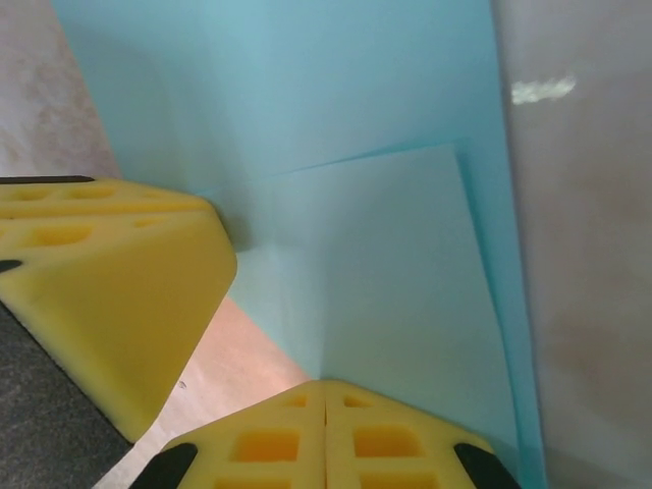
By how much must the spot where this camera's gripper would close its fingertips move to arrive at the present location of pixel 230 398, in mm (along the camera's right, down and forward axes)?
(-30, 10, 29)

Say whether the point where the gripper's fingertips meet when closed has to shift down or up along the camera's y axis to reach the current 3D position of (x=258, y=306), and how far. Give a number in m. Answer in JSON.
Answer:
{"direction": "up", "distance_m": 0.022}

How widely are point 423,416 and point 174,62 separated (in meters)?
0.085

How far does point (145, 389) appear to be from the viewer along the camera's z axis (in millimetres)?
64

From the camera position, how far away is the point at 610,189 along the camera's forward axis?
0.047 m

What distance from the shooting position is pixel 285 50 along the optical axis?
65 millimetres

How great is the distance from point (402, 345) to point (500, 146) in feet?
0.128

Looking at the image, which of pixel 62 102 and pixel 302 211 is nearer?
pixel 302 211

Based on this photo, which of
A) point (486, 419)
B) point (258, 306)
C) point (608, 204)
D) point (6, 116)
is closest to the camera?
point (608, 204)

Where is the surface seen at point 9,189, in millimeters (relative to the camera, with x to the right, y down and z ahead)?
(-64, -12, 80)

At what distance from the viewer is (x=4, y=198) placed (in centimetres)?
7.6

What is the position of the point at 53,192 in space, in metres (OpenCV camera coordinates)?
(-0.056, -0.012, 0.082)

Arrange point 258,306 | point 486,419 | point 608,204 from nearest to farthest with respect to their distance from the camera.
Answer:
point 608,204, point 486,419, point 258,306

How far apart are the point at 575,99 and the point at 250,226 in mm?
62

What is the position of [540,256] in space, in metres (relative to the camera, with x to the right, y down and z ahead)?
(0.029, 0.001, 0.054)

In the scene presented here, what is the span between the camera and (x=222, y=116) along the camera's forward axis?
80mm

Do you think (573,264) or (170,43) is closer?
(573,264)

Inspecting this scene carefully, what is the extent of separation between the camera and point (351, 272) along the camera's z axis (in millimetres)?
74

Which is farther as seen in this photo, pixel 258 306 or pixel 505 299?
pixel 258 306

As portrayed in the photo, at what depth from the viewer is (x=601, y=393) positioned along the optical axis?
0.184 ft

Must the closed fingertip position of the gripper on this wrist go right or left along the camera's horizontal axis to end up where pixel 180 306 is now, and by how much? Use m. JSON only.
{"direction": "left", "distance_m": 0.027}

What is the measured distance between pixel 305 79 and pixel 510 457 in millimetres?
73

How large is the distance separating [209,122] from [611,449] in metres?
0.090

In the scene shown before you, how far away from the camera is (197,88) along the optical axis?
8.1 cm

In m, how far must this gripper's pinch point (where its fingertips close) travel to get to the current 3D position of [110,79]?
0.094

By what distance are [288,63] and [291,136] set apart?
0.039 ft

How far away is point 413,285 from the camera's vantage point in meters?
0.067
